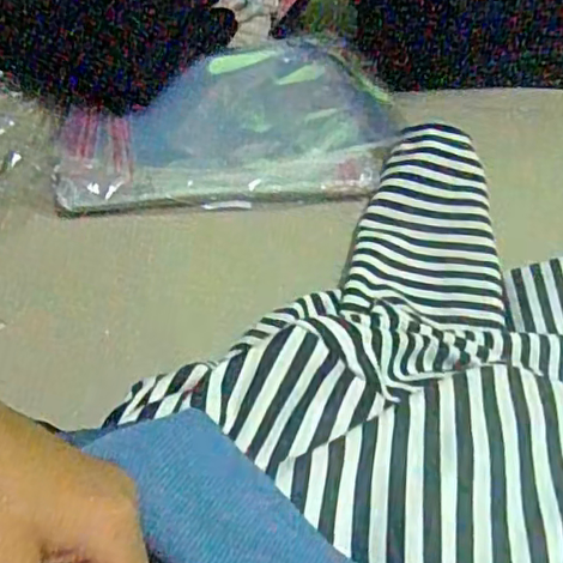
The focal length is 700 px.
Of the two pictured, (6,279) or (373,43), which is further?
(373,43)

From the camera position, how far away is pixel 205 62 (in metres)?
0.670

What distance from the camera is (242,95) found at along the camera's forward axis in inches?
25.54

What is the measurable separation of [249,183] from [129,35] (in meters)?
0.262

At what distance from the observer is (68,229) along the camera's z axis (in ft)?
1.921

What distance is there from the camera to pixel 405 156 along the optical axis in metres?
0.585

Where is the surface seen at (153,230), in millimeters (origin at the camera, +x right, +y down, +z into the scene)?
(-109, -44, 591)

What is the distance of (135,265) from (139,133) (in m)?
0.119

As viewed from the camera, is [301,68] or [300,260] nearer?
[300,260]

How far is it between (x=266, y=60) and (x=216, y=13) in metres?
0.082

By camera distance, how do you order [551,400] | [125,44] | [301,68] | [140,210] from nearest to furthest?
[551,400] < [140,210] < [301,68] < [125,44]

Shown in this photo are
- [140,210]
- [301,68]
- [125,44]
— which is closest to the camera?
[140,210]

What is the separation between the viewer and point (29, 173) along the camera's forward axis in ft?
1.911

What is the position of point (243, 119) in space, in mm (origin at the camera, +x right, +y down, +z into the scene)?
(-34, -149, 633)

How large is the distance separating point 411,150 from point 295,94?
12.7 cm

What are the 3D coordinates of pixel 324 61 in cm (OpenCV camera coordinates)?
(4.1, -20.9, 65.4)

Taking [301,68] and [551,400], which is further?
[301,68]

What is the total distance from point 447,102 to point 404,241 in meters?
0.187

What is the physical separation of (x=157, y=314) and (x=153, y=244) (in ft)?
0.202

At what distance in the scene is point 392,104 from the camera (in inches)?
24.35

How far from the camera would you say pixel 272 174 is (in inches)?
23.30

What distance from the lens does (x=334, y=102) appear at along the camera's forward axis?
2.065 feet

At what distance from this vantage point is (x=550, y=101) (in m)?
0.654
